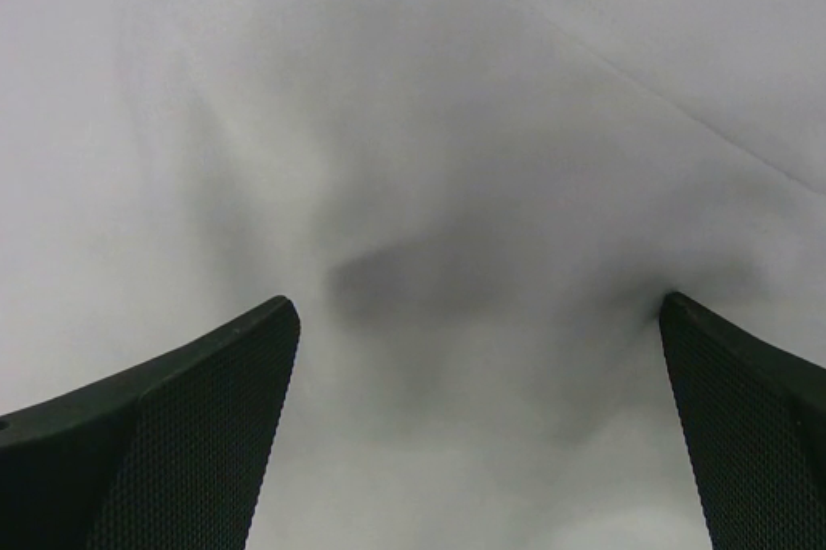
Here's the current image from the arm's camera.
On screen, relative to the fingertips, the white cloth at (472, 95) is higher.
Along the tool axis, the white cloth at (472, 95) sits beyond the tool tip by 1.4 inches.
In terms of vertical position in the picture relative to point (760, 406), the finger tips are further up.
